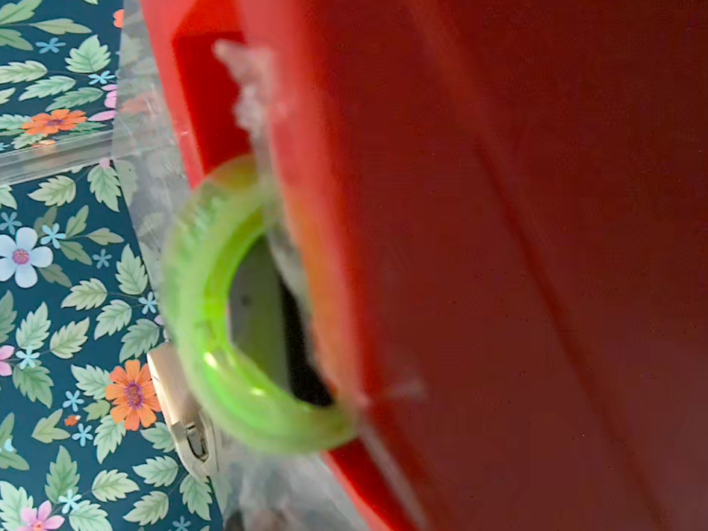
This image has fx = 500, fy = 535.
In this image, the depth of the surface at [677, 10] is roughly 2.8 in.
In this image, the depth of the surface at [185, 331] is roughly 2.8 in.
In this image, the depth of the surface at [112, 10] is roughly 17.6 in.
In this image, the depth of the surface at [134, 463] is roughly 31.1 in.
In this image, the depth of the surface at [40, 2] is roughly 15.5 in.
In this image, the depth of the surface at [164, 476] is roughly 31.9 in.
